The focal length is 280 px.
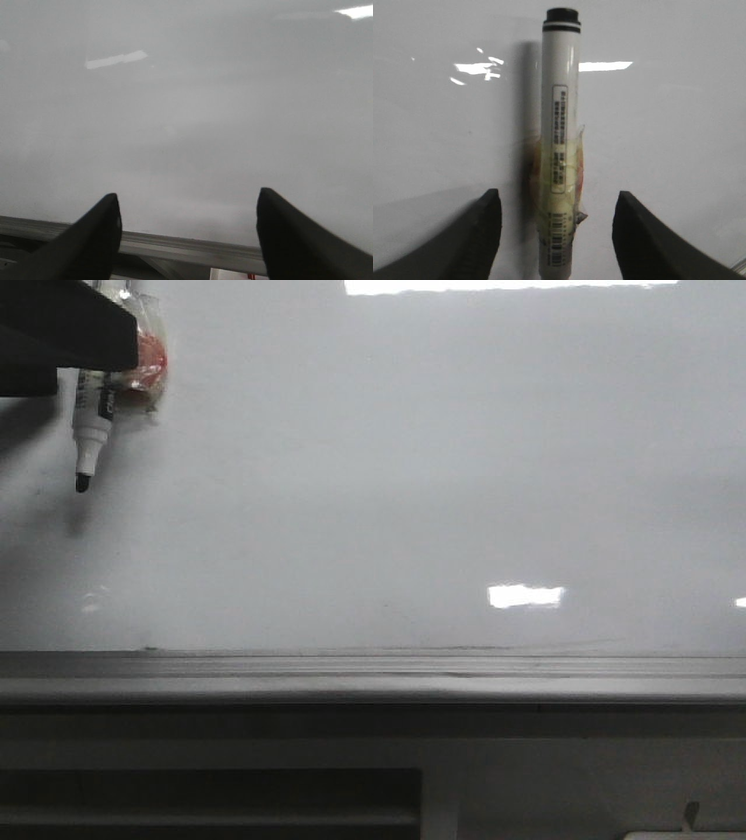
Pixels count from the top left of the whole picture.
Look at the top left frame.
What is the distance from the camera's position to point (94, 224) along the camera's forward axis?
0.286ft

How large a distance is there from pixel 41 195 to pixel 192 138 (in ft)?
0.574

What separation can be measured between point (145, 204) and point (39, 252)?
188 mm

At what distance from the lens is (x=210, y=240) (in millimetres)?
238

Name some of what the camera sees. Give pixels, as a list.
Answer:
- ledge (187, 248)

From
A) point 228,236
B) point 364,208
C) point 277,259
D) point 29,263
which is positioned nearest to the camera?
point 29,263

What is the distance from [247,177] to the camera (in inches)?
9.00

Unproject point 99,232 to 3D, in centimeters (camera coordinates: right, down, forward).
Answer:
(-2.8, 3.0, 8.8)

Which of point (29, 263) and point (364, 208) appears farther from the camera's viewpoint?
point (364, 208)

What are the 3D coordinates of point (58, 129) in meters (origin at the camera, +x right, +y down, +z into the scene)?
(-0.132, -0.004, 0.290)

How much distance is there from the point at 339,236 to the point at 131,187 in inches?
6.87

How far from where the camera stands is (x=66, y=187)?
11.31 inches

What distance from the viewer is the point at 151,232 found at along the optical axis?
0.258m

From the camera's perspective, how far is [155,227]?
25.6 cm

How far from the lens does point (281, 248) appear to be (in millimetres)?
90

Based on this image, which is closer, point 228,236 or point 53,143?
point 228,236

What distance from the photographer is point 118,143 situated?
26.6 cm

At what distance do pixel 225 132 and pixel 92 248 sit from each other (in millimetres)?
163
